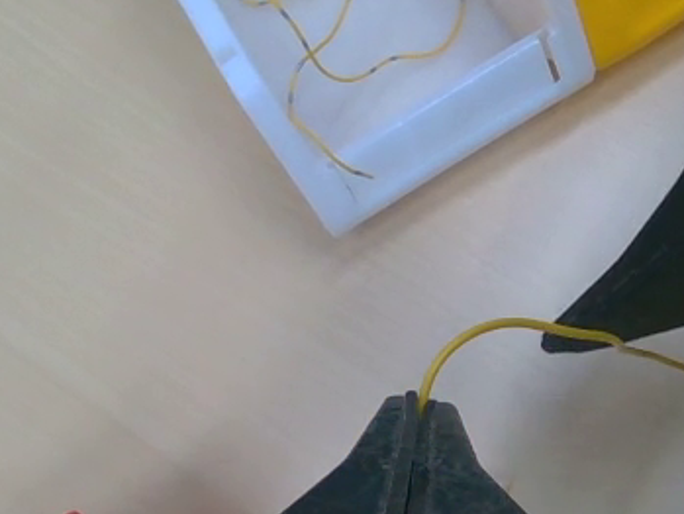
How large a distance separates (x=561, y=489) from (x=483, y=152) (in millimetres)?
142

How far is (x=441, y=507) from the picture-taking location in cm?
8.8

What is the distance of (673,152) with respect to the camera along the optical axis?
306 mm

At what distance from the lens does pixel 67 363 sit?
0.340 metres

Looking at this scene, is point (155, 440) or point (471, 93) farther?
point (155, 440)

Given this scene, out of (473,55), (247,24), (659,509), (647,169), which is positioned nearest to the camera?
(659,509)

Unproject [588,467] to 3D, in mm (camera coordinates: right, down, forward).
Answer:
(96, 82, 284)

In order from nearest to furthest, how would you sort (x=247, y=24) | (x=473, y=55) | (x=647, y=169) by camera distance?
1. (x=647, y=169)
2. (x=473, y=55)
3. (x=247, y=24)

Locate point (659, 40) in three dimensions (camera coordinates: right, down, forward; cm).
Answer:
(13.4, -9.2, 31.8)

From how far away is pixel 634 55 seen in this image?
31.9cm

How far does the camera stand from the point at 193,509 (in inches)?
12.37

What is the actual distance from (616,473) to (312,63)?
215mm

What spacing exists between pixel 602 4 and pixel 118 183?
215mm

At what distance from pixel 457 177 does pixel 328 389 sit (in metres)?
0.103

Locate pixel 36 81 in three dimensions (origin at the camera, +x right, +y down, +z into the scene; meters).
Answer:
(-0.136, -0.078, 0.375)

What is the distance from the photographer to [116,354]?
1.104 ft

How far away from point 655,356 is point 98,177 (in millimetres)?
249

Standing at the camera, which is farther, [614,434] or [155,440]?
[155,440]

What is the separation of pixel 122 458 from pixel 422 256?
0.150 m

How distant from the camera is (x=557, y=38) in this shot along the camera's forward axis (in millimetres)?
280

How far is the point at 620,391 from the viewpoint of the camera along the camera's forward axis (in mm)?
288

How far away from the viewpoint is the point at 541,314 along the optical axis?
0.991 feet
